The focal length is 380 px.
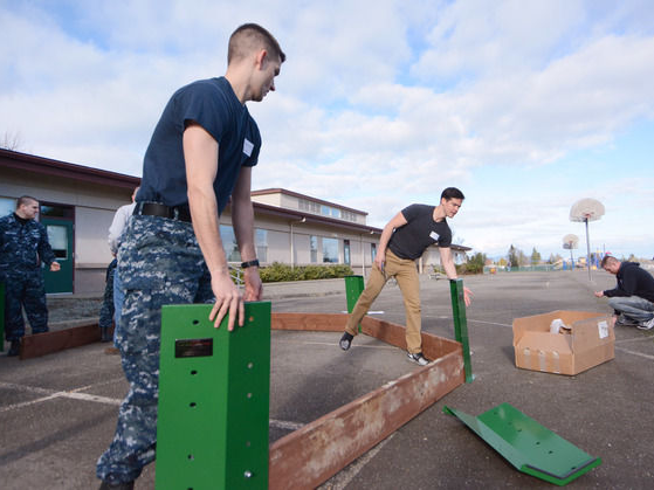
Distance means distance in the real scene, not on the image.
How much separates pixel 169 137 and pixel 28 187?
12.5m

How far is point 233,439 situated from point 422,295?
1314cm

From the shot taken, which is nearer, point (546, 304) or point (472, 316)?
point (472, 316)

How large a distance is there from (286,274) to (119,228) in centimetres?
1494

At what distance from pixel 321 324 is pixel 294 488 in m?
4.97

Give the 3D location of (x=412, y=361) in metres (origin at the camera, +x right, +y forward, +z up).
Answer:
(0.96, 4.24, -1.31)

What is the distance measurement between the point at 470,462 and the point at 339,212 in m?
35.3

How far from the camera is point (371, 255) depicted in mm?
31257

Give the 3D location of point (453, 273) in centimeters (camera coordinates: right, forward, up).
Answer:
(149, 446, -33)

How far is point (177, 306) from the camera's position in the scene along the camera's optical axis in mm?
1296

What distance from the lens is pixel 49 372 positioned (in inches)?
158

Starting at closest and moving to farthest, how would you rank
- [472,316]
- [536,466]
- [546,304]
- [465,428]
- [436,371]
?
[536,466] → [465,428] → [436,371] → [472,316] → [546,304]

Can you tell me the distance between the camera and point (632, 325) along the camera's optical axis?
634cm

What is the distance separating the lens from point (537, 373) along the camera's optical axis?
12.5 feet

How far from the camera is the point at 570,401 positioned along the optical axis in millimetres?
2969

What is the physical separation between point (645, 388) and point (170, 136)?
161 inches

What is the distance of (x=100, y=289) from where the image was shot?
12.6 m

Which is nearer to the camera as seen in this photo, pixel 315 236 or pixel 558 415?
pixel 558 415

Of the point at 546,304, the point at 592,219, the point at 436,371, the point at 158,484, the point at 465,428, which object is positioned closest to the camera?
the point at 158,484

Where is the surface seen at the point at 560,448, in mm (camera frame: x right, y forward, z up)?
(1269, 2068, -1106)

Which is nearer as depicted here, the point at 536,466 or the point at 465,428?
the point at 536,466

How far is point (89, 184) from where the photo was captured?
12378mm

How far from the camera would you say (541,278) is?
27607mm
